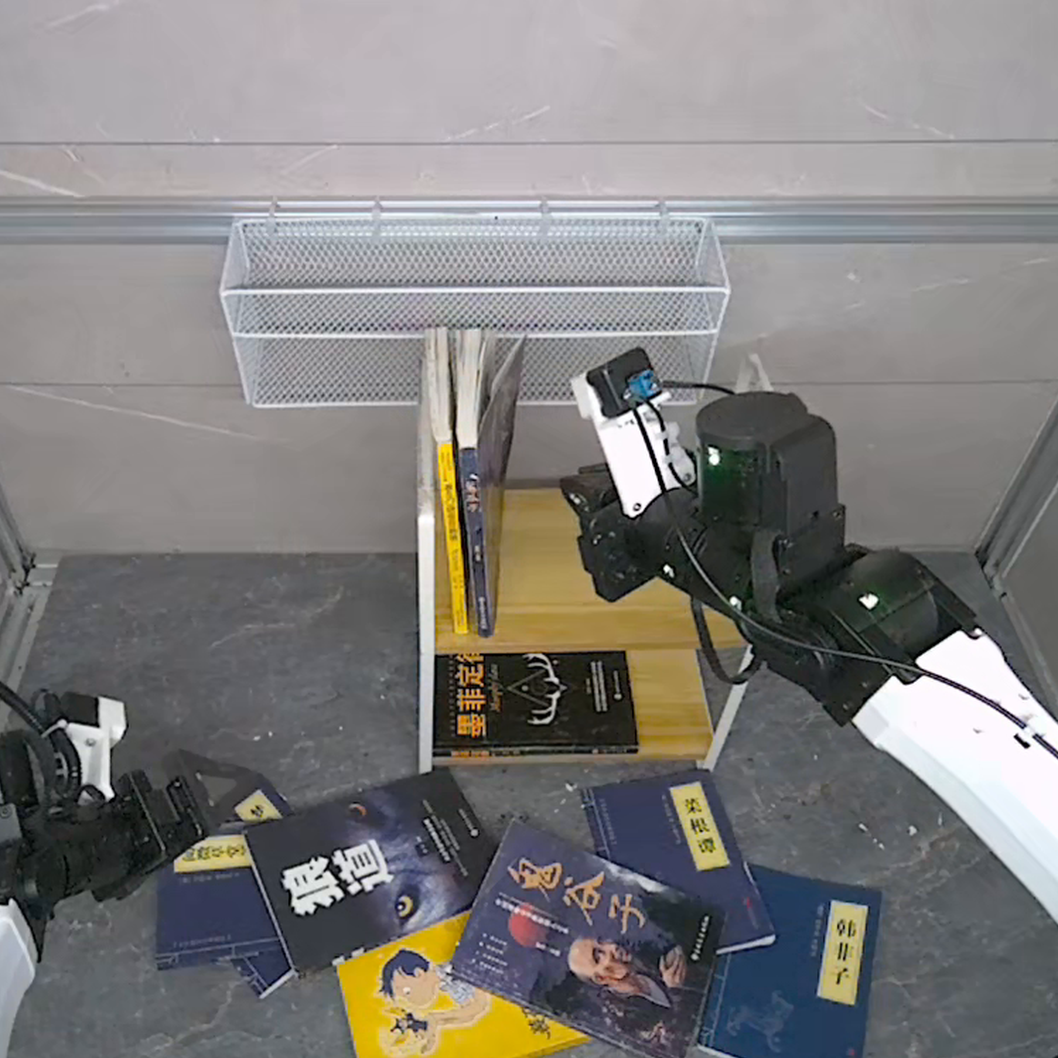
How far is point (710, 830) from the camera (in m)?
0.99
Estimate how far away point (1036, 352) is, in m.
1.08
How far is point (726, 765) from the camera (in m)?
1.04
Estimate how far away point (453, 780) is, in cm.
102.1
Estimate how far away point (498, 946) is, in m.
0.89
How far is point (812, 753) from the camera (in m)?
1.06
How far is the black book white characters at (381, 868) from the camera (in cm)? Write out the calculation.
Real size ~ 13.9 cm
Edge pixels: (358, 799), (404, 937)
Size in the image = sqrt((404 - 358)**2 + (937 - 799)**2) = 145 px
Focal length ~ 1030 px
Depth = focal length * real size / size in the image = 1030 * 13.9 / 145 = 98.7 cm
